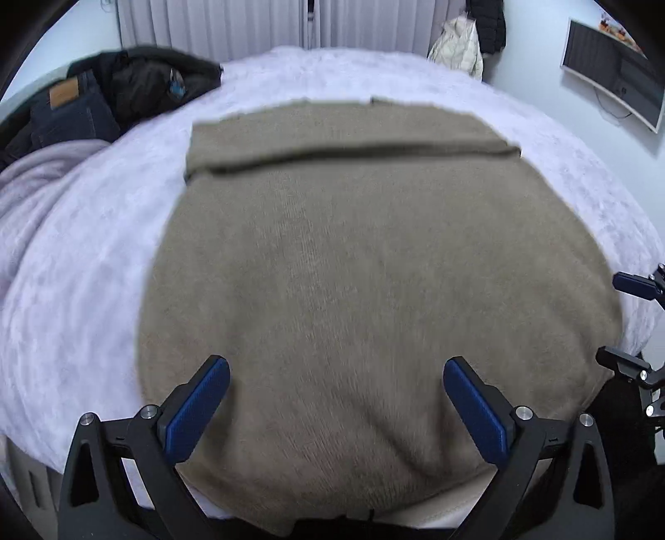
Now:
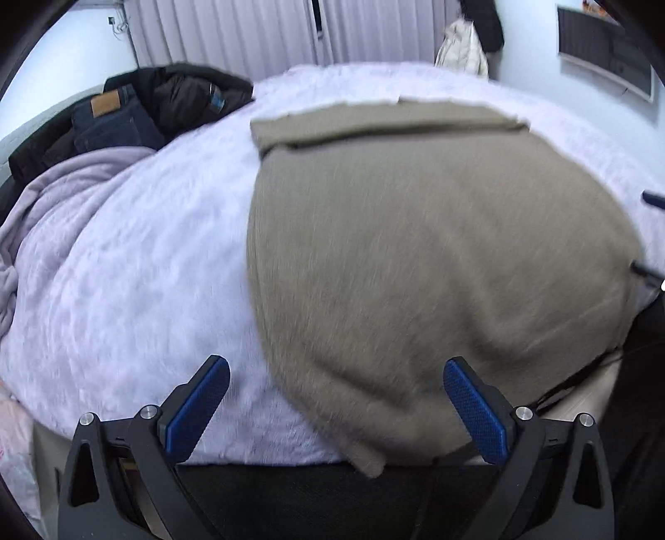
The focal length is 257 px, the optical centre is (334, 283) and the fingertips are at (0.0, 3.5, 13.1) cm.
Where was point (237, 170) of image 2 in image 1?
[156, 202]
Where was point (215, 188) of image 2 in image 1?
[129, 230]
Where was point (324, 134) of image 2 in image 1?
[256, 157]
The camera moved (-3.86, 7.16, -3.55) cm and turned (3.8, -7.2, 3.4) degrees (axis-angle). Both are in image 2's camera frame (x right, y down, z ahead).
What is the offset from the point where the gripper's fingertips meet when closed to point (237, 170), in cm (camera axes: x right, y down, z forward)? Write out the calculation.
Match in image 1: (156, 202)
Lens distortion: significant, but it mostly cancels in the depth
Without the rotation = (156, 202) rotated by (-3.8, 7.2, -3.4) degrees = (199, 234)
Parallax in y = 234 − 170 = 64 px
Pixels from centre = 234 − 283 = -49 px
Depth = (focal length × move down − pixels from centre × move ahead) ÷ parallax = (257 × 7.16 − (-49) × (-3.55)) ÷ 64 = (1840.12 − 173.95) ÷ 64 = 1666.17 ÷ 64 = 26.0 cm
Right of the camera ≈ -11.2 cm
Down from the camera ≈ -13.0 cm
From the fingertips = (right, down, depth) − fingertips = (-11.2, -13.0, 26.0) − (0.0, 3.5, 13.1) = (-11.2, -16.5, 12.9) cm
If I closed now, would that point be between the fingertips? no
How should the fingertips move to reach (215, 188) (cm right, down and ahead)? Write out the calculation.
Match in image 1: (129, 230)
Lens distortion: significant, but it mostly cancels in the depth
Without the rotation = (129, 230) rotated by (-3.8, 7.2, -3.4) degrees = (177, 261)
Parallax in y = 261 − 188 = 73 px
Pixels from centre = 261 − 283 = -22 px
Depth = (focal length × move down − pixels from centre × move ahead) ÷ parallax = (257 × 7.16 − (-22) × (-3.55)) ÷ 73 = (1840.12 − 78.1) ÷ 73 = 1762.02 ÷ 73 = 24.1 cm
Right of the camera ≈ -12.8 cm
Down from the camera ≈ -10.2 cm
From the fingertips = (right, down, depth) − fingertips = (-12.8, -10.2, 24.1) − (0.0, 3.5, 13.1) = (-12.8, -13.7, 11.0) cm
If I closed now, would that point be between the fingertips? no
